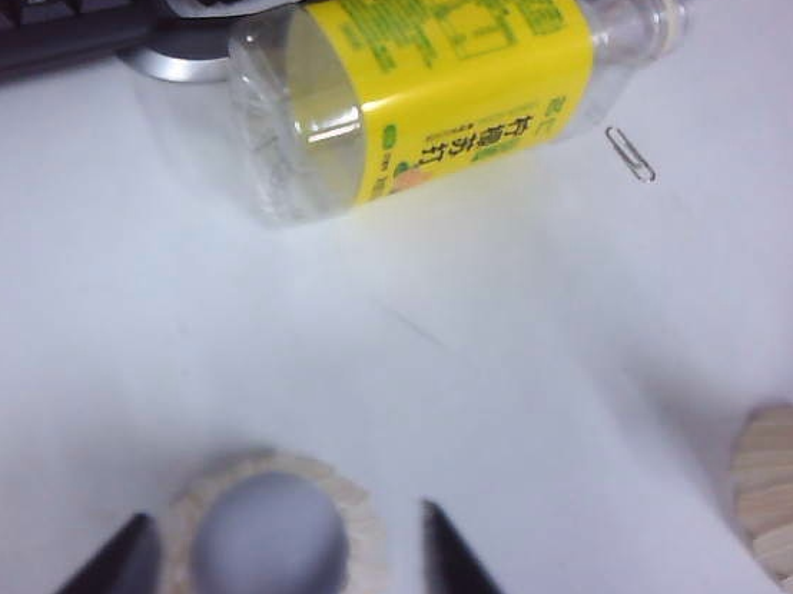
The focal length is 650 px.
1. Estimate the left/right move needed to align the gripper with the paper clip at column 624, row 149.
4.6 inches to the right
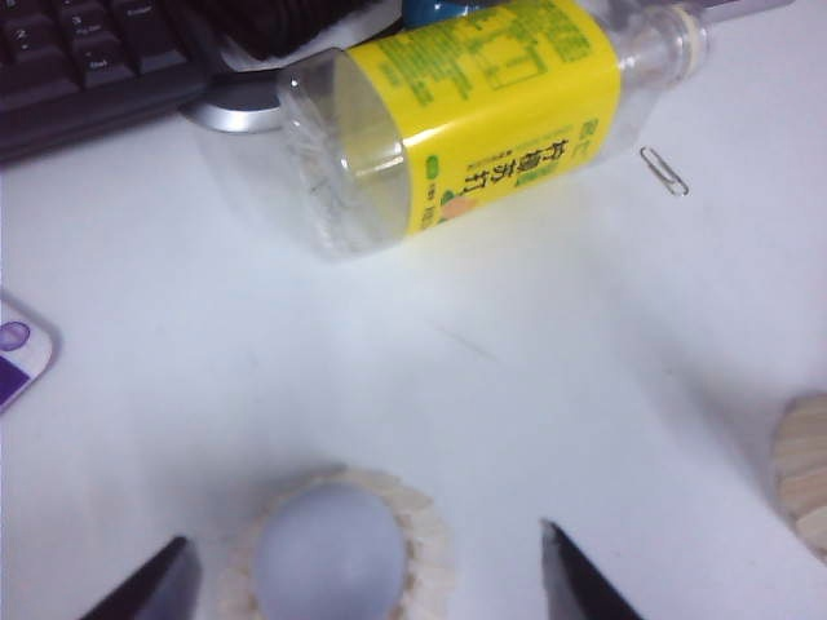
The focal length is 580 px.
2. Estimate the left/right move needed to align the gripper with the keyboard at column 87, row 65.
4.4 inches to the left
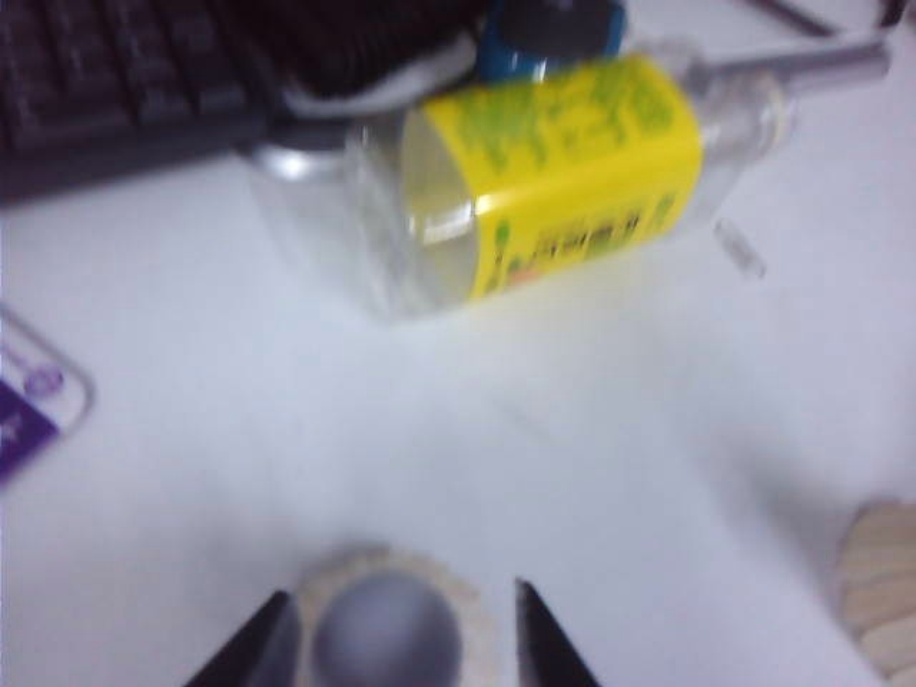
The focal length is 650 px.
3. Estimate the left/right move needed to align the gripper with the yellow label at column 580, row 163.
1.6 inches to the right
